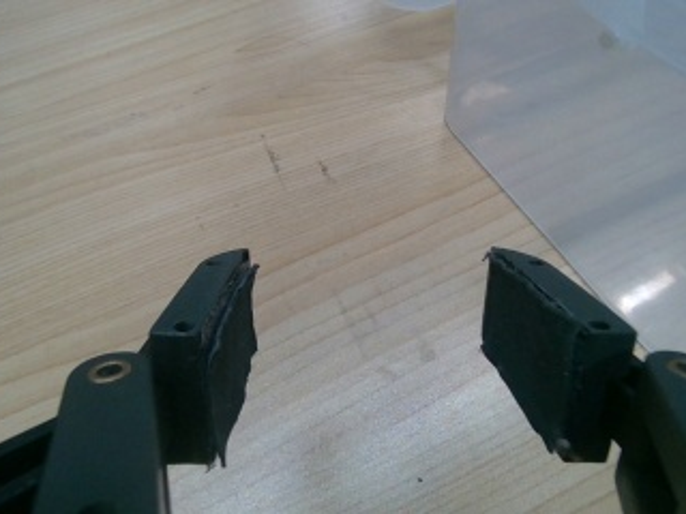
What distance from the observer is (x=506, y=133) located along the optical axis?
0.19 meters

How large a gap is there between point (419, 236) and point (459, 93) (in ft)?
0.23

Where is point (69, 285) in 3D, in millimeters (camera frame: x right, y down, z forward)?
(-119, 13, 195)

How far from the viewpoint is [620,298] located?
174 mm

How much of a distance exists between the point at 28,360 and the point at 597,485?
0.20m

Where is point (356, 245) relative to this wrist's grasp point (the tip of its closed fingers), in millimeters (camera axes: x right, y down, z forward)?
(0, -11, 84)

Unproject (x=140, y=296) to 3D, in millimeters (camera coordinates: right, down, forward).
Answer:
(-85, 17, 190)

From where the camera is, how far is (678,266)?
14.5 centimetres

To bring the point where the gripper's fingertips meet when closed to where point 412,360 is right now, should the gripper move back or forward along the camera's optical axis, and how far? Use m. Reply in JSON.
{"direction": "forward", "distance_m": 0.055}

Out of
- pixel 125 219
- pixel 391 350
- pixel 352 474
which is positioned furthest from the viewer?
pixel 125 219

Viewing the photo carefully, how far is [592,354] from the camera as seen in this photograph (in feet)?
0.24

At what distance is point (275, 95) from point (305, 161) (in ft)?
0.18

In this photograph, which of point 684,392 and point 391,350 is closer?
point 684,392

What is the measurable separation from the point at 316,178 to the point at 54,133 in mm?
155

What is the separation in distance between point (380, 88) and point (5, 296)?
0.21 m

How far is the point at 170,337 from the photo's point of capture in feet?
0.23

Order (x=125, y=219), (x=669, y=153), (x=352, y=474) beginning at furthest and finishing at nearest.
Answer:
(x=125, y=219), (x=352, y=474), (x=669, y=153)

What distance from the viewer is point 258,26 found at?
0.964 feet

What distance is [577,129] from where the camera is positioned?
6.10 inches

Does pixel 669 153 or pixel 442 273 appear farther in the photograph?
pixel 442 273

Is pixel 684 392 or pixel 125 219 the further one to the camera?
pixel 125 219

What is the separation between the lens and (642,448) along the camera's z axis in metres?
0.07

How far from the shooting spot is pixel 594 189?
16.0 centimetres

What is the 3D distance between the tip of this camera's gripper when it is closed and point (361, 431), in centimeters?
6.7

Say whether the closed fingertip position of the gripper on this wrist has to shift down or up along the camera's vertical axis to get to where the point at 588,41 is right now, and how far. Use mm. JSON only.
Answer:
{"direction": "up", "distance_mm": 68}

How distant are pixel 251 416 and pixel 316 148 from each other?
0.13m

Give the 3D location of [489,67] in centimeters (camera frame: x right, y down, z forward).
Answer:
(5.7, -7.5, 18.4)
